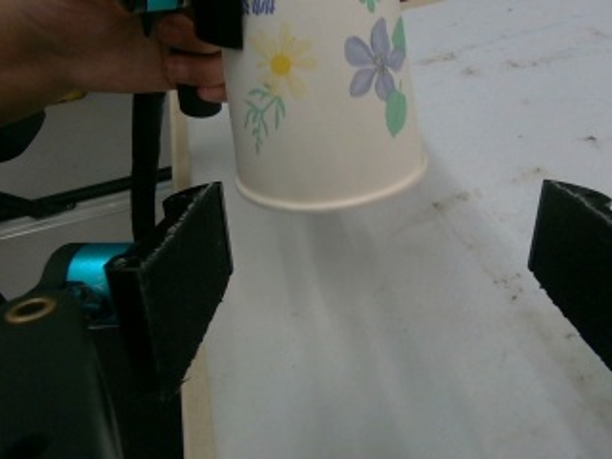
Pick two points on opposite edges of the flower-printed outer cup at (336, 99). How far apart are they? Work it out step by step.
Actual span ~ 5.9 cm
Endpoints: (229, 111), (412, 91)
Apparent span = sqrt((412 - 229)**2 + (111 - 91)**2) = 184 px
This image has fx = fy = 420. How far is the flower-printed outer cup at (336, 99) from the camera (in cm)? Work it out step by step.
Distance = focal length * actual span / apparent span = 420 * 5.9 / 184 = 13.5 cm
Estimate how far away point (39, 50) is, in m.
0.22
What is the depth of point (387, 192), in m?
0.13
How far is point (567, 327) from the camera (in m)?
0.18
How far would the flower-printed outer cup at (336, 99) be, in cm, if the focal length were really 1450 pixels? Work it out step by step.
Distance = focal length * actual span / apparent span = 1450 * 5.9 / 184 = 46.5 cm
